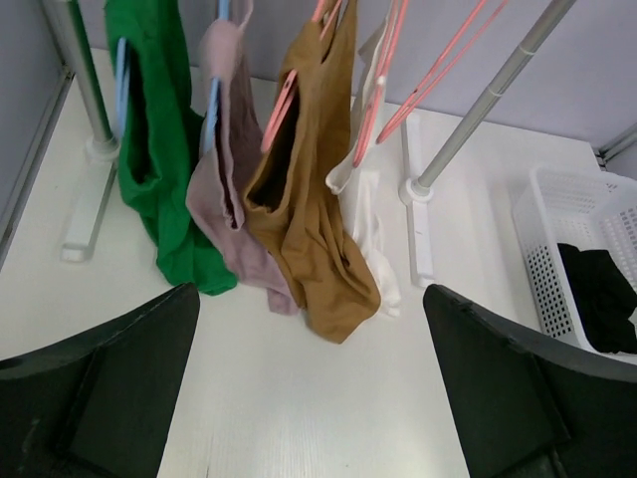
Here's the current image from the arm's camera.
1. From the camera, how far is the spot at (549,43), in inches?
27.3
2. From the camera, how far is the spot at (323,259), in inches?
22.6
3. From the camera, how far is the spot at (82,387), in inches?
2.9
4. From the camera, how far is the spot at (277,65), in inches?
28.5
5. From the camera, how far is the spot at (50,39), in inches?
24.9
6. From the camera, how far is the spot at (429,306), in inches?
5.8
